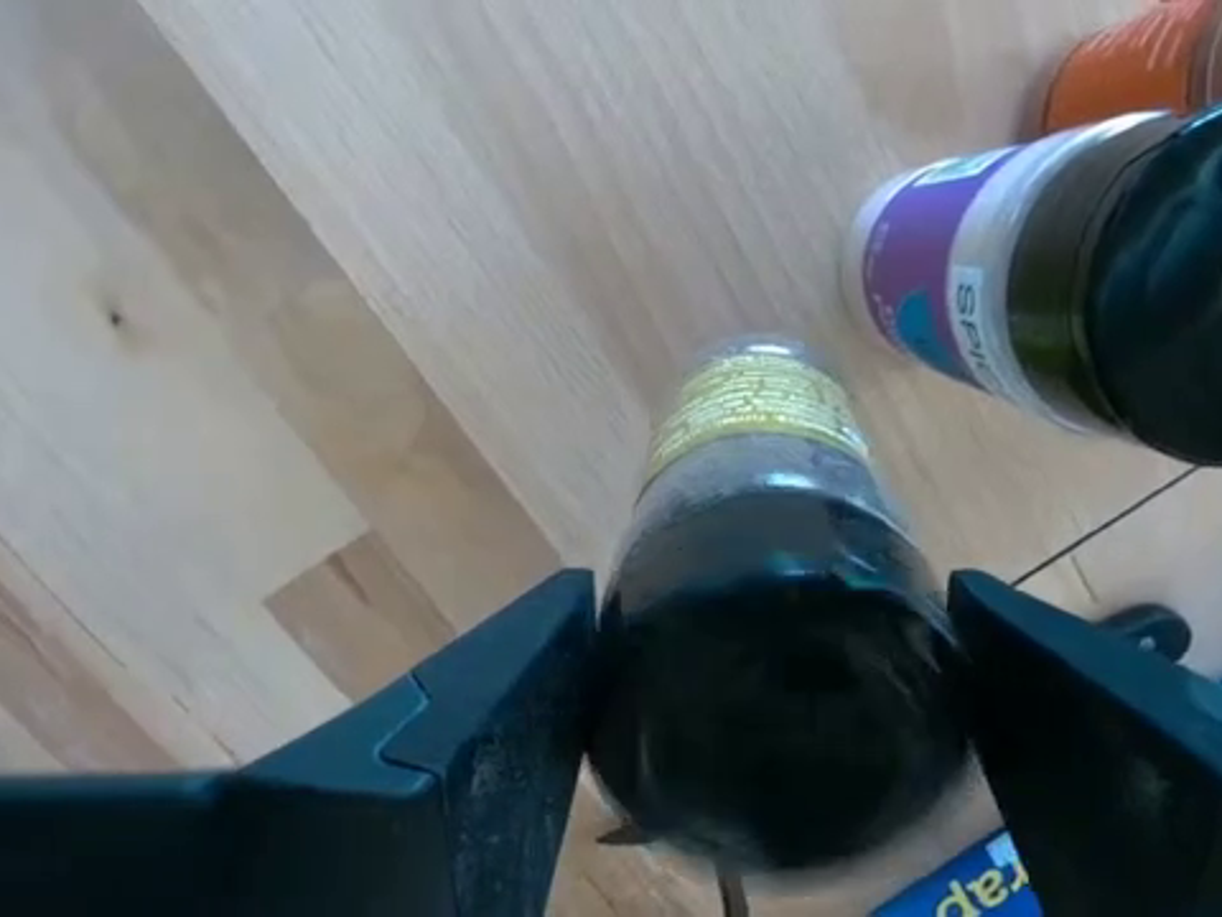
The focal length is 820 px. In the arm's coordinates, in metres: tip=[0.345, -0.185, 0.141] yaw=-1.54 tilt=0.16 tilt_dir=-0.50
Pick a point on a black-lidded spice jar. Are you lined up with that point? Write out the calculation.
Black-lidded spice jar: at (780, 734)
Where the gripper would land: (777, 600)
Error right in the image: about -0.003 m
Error up in the image: about -0.004 m
Image right, in the arm's axes = (cos(yaw), sin(yaw)) = (cos(-1.54), sin(-1.54)) = (0.031, -1.000)
Image up, in the arm's axes = (-sin(yaw), cos(yaw)) = (1.000, 0.031)
Move = error right * image right + error up * image up = -0.003 * (0.031, -1.000) + (-0.004) * (1.000, 0.031) = (-0.004, 0.003) m
Goal = tip + move = (0.345, -0.185) + (-0.004, 0.003) = (0.341, -0.182) m
Distance to move = sqrt((-0.004)^2 + 0.003^2) = 0.005 m
Lined up (within 0.02 m)? 0.005 < 0.02, so yes
